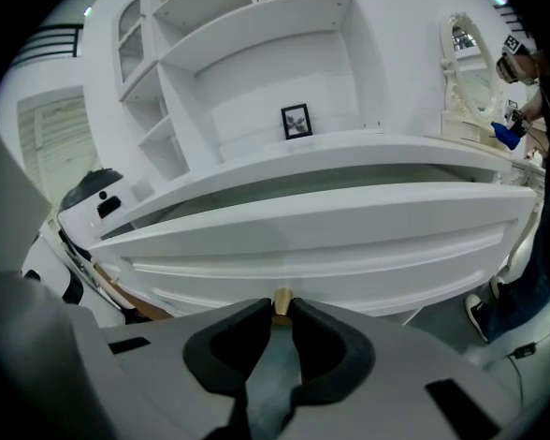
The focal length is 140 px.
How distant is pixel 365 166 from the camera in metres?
0.100

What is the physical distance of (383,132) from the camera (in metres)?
0.370

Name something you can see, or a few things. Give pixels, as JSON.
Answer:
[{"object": "small brass knob", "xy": [281, 298]}, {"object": "door", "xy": [354, 236]}]

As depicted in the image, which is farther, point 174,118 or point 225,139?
point 225,139

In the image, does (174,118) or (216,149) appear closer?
(174,118)

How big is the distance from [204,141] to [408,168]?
2.458 feet

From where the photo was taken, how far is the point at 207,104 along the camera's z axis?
597mm

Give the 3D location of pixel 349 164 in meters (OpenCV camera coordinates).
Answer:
(0.055, -0.043, 0.096)

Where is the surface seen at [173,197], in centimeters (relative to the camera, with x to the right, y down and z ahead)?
(-11.2, -2.6, 13.9)

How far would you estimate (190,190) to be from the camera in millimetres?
132

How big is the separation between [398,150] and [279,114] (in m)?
0.669

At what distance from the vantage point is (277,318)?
0.091 meters

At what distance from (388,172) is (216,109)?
0.835 m

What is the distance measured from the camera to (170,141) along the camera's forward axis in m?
0.685

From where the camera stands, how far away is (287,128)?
1.909 feet

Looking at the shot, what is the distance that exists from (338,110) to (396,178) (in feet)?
2.126

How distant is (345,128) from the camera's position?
546 mm

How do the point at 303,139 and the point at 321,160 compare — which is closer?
the point at 321,160
